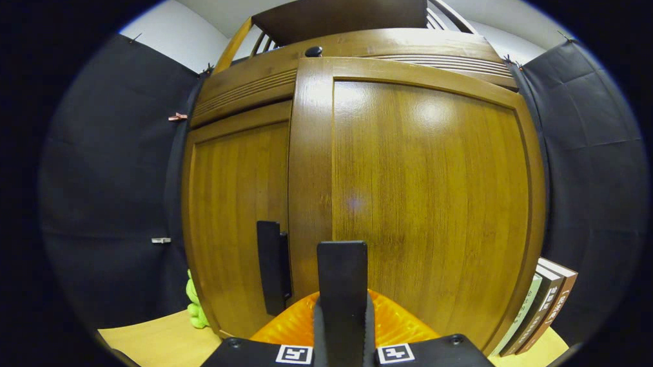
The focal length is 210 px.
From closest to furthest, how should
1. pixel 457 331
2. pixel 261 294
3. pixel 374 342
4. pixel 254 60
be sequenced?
pixel 374 342 → pixel 457 331 → pixel 261 294 → pixel 254 60

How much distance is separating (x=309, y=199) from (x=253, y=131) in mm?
193

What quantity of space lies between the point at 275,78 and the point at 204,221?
0.979 ft

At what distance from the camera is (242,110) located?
0.311 meters

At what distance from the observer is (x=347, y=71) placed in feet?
0.583

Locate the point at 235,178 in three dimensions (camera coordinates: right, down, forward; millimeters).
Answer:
(-140, -11, 296)

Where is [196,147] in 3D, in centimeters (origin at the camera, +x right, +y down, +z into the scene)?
(-25.3, -8.4, 33.8)

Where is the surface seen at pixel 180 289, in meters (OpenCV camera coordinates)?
(-0.816, 0.618, 0.765)

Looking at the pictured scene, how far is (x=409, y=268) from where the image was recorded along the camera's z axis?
164 millimetres

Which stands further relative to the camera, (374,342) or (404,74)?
(404,74)

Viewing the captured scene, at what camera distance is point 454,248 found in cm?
16.2

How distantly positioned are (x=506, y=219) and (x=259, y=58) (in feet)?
1.600

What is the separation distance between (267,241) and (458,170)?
0.730 feet

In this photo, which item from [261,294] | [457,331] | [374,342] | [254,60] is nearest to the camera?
[374,342]

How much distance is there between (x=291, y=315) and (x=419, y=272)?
0.129 m

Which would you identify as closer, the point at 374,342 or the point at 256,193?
the point at 374,342

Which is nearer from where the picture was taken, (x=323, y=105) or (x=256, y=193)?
(x=323, y=105)

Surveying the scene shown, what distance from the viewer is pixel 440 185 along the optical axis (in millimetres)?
170

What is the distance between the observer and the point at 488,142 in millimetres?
166

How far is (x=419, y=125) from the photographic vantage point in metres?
0.176

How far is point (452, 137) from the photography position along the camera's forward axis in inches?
6.75

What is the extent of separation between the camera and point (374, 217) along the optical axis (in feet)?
0.565

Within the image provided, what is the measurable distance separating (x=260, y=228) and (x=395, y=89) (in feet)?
0.743
